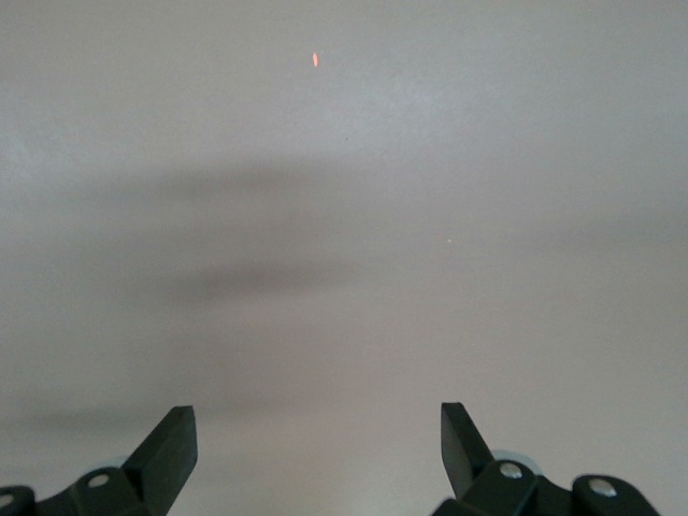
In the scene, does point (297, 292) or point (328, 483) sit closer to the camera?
point (297, 292)

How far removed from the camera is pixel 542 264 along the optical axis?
47.2 centimetres

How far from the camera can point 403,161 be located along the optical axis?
1.417ft

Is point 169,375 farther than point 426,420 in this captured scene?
No

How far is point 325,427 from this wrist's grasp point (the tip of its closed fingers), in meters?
0.380

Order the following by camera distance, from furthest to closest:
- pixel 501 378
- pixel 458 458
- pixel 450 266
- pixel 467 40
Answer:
pixel 501 378
pixel 450 266
pixel 467 40
pixel 458 458

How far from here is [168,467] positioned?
126 millimetres

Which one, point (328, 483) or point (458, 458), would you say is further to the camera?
point (328, 483)

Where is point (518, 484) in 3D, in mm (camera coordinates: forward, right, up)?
(98, 41, -54)

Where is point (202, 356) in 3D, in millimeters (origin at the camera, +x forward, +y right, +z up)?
(478, -166, -111)

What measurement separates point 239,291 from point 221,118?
0.597 ft

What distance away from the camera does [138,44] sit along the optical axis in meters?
0.388

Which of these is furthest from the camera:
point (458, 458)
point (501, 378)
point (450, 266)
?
point (501, 378)

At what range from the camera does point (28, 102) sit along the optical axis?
15.57 inches

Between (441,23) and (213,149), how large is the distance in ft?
0.837

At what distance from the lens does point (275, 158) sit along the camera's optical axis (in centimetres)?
42.3

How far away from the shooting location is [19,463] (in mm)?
503

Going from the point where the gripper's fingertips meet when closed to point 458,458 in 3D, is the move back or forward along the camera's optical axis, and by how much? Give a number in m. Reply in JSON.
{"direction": "back", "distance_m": 0.040}

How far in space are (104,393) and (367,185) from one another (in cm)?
38.8

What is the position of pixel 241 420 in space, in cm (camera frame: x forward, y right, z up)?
(50.4, -12.8, -19.6)

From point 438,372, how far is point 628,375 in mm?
245

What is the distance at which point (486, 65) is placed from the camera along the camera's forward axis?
0.411 m

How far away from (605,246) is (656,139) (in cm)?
12.3

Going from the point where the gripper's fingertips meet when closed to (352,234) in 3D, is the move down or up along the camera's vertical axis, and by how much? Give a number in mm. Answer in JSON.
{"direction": "up", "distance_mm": 86}

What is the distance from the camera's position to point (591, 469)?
21.93 inches

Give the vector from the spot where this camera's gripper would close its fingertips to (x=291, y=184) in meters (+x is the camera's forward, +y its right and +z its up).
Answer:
(0.268, -0.046, 0.138)

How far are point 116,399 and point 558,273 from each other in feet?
1.760
